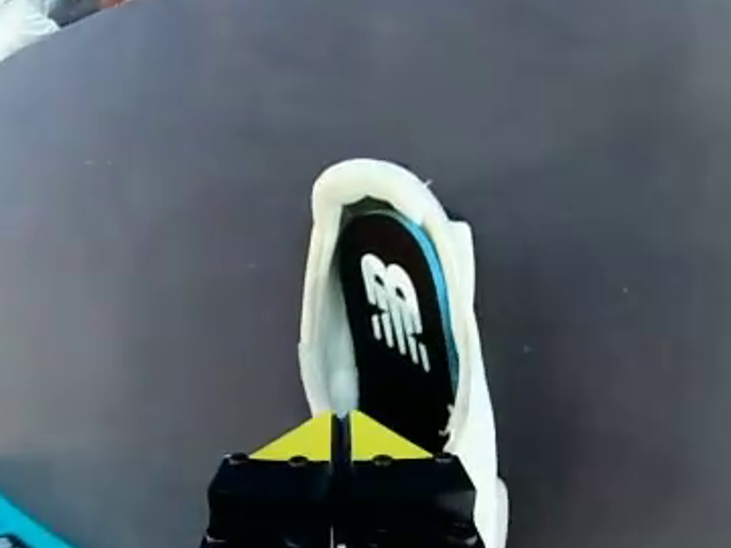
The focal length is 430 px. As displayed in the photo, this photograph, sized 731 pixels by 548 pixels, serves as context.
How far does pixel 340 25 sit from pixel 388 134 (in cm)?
12.7

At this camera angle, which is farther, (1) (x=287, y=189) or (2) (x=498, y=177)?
(1) (x=287, y=189)

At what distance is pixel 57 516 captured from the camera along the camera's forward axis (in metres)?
0.30

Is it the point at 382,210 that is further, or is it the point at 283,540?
the point at 382,210

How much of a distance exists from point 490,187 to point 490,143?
3.5 centimetres

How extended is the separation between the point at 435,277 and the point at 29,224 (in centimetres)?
45.3

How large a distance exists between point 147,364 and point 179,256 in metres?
0.09

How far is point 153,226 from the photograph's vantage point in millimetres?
332

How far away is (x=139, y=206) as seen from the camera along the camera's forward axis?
34.0cm

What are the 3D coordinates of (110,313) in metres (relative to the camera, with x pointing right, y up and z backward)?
(-0.219, -0.037, -0.324)

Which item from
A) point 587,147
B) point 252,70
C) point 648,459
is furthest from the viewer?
point 252,70

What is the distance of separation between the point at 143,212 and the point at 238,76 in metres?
0.15

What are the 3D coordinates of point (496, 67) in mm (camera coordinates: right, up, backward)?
(104, 158, -296)

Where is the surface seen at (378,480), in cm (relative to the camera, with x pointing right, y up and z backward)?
(0.3, -4.0, -7.7)

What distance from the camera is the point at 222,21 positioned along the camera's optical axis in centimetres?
36.8

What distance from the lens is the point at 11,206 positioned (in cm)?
39.2

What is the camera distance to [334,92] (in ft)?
1.05

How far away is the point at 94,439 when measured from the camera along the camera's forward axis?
0.30 metres

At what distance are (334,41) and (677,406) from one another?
0.39 metres

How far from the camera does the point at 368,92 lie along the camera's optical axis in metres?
0.31

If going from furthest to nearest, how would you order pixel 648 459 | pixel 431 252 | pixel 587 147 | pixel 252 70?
pixel 252 70, pixel 587 147, pixel 648 459, pixel 431 252

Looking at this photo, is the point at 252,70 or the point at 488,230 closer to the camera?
the point at 488,230

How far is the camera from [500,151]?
28.4cm
